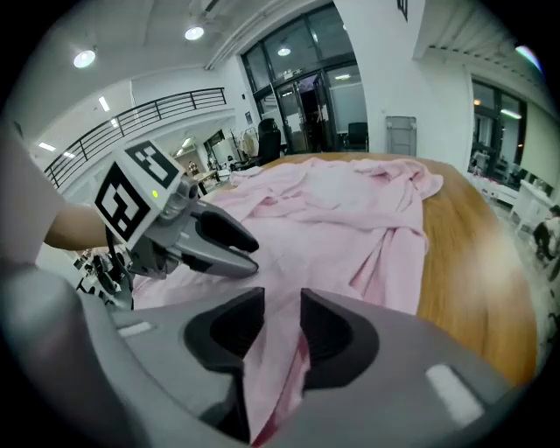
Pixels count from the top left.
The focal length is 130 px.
> Which one is more in the foreground, the spot at pixel x=254, y=143 or the spot at pixel x=280, y=204? Format: JSON
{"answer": "spot at pixel x=280, y=204"}
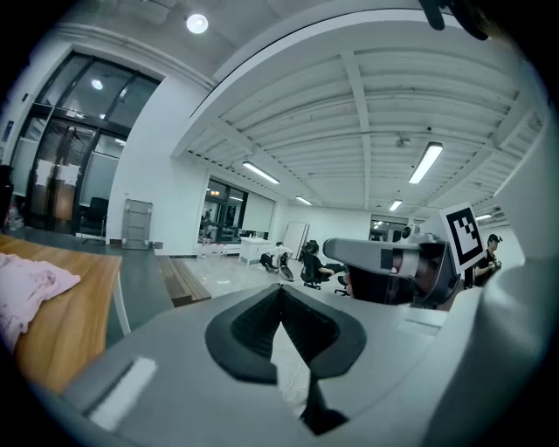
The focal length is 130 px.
> Which one is more in the foreground, the spot at pixel x=309, y=227 or the spot at pixel x=266, y=280? Format: JSON
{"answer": "spot at pixel x=266, y=280"}
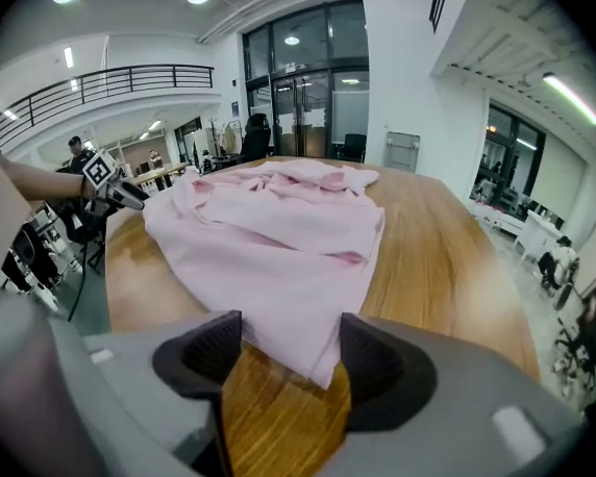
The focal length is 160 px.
> Which one is more in the foreground, the spot at pixel x=169, y=275 or the spot at pixel x=358, y=206? Format: JSON
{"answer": "spot at pixel x=169, y=275"}
